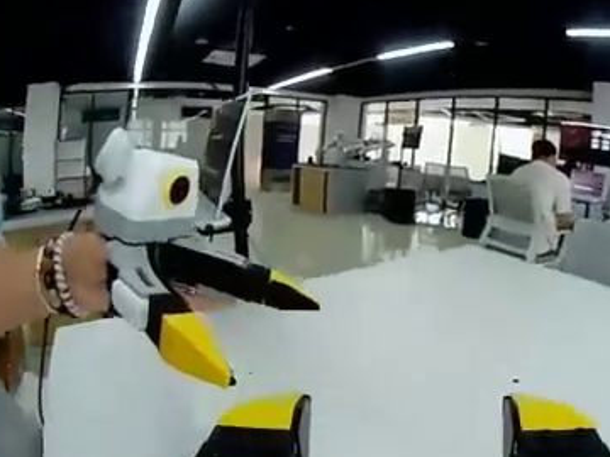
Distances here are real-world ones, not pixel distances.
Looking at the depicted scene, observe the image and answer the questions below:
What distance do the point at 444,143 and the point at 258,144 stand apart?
306.0 centimetres

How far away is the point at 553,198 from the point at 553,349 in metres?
1.723

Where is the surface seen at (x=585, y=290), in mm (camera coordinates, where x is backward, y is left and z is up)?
(-691, -696, -157)

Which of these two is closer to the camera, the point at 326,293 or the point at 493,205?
the point at 326,293

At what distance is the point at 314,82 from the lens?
5733 millimetres

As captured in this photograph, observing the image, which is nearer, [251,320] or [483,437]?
[483,437]

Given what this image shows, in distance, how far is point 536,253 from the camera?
1.855m

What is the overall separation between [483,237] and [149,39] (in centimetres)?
474.6

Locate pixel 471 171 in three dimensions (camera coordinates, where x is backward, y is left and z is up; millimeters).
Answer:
(-5233, -2626, 940)

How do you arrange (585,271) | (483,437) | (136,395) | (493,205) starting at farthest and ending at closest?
1. (493,205)
2. (585,271)
3. (136,395)
4. (483,437)

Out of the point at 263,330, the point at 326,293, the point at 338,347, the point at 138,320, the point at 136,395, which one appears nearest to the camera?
the point at 138,320

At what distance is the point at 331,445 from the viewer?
0.324 metres

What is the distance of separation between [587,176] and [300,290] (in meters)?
3.138

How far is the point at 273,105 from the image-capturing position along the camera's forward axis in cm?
577.2

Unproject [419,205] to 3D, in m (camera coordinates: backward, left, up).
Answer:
(-5.292, -1.742, 0.360)

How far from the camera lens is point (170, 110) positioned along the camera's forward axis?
577.5 centimetres

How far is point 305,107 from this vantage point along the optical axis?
5.816 metres

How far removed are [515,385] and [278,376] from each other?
12.73 inches

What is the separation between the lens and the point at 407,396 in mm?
395

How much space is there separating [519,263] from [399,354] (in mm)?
663

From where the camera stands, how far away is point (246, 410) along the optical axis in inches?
3.73

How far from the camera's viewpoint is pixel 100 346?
1.616 feet

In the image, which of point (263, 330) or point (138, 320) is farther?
point (263, 330)
